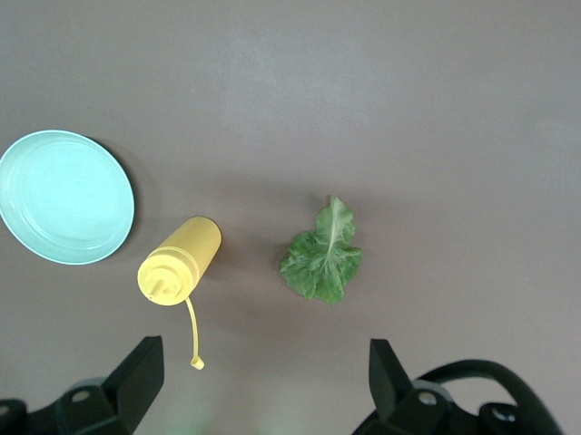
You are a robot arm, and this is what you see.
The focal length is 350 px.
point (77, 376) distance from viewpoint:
611 millimeters
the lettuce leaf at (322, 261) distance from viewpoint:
538 millimeters
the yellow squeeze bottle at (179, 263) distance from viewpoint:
376 millimeters
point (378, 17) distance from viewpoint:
464 millimeters
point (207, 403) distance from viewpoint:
625 millimeters
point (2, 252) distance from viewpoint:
552 millimeters
